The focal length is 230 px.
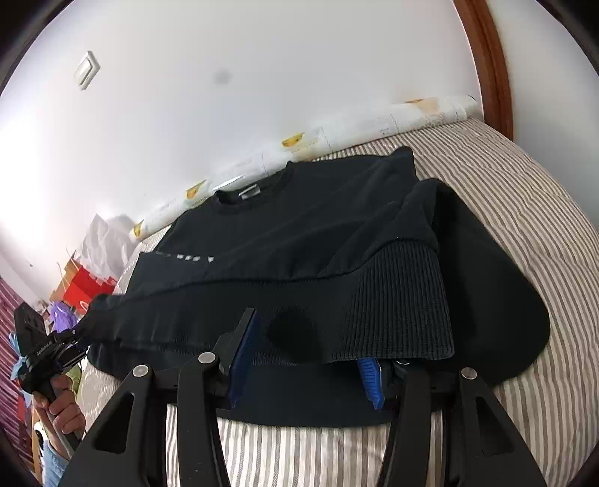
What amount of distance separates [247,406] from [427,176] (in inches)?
11.89

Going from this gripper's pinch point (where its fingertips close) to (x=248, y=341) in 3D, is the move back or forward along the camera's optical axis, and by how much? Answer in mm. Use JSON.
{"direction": "back", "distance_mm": 34}

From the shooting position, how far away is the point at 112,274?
0.560m

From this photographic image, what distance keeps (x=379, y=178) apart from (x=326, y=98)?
0.234m

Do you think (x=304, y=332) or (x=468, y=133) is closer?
(x=304, y=332)

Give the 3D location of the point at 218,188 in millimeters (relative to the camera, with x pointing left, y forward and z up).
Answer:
(176, 442, 137)

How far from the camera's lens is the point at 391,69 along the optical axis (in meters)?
0.298

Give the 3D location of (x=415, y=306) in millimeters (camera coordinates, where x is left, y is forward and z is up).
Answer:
(-49, 91, -23)

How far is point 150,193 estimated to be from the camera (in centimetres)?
50.0

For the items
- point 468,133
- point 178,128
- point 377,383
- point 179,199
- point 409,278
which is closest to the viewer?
point 377,383

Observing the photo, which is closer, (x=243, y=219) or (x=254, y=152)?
(x=243, y=219)

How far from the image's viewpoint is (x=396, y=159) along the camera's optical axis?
9.71 inches

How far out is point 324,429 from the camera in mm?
122

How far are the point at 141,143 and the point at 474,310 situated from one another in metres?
0.639

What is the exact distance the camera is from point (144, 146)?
0.405 meters

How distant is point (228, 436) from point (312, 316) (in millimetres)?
124

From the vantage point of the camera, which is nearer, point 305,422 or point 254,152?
point 305,422

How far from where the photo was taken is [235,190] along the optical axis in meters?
0.415

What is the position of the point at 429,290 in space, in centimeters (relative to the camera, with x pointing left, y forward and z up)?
(-5.8, 9.4, -1.6)

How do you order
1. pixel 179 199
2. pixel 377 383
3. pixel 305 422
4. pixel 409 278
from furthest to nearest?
pixel 179 199 > pixel 305 422 > pixel 409 278 > pixel 377 383

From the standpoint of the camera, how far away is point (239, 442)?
131mm

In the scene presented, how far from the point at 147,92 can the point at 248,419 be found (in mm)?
582

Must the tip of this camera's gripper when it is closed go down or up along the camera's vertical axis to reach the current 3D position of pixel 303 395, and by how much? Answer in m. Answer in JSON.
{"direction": "down", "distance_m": 0.061}

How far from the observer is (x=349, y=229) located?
0.198 meters

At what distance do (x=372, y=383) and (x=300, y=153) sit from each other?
390 millimetres

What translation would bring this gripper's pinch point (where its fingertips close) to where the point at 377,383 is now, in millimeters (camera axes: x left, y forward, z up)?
(-27, -54, -12)

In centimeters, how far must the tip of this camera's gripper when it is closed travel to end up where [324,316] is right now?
3.5
